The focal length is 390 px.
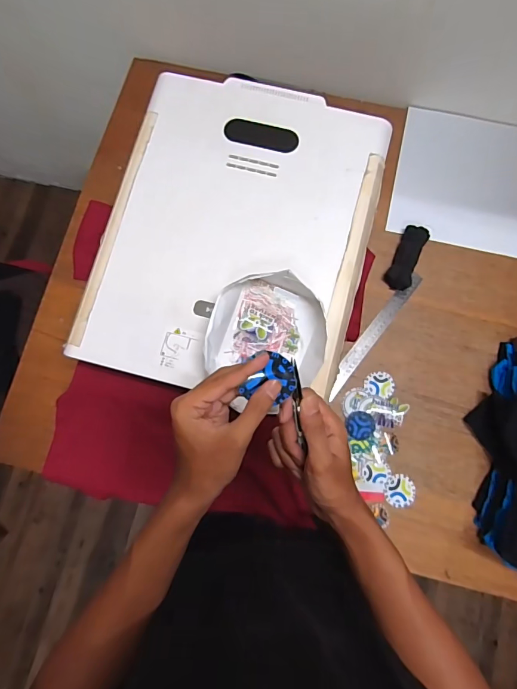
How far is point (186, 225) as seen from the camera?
620 mm

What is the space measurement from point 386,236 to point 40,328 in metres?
0.703

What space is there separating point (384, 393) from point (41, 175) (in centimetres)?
190.3

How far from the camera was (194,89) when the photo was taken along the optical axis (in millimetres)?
657

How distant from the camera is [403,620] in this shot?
37.2cm

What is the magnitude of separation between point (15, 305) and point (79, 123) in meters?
1.202

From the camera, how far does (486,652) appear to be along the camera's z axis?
1355 mm

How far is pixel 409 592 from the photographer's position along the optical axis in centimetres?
37.6

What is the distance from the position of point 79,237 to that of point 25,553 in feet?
4.249

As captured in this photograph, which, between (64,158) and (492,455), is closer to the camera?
(492,455)

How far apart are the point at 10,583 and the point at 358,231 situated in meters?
1.715

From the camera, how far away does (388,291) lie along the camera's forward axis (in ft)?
2.521

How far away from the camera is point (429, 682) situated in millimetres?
353

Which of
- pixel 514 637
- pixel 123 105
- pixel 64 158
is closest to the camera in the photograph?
pixel 123 105

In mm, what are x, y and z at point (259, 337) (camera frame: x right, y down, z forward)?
(2, -11, 573)

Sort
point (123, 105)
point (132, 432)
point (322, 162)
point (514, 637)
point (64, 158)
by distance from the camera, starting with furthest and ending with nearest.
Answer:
point (64, 158) > point (514, 637) > point (123, 105) > point (132, 432) > point (322, 162)

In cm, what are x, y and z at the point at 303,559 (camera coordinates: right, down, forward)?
(5.2, 24.8, 45.5)

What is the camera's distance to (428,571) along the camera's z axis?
677 mm

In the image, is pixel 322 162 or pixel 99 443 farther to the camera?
pixel 99 443

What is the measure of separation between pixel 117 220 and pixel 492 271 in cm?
69.8

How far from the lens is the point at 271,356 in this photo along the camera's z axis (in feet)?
1.216

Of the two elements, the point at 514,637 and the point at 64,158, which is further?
the point at 64,158

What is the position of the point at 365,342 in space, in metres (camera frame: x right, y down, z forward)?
(0.204, -0.004, 0.753)
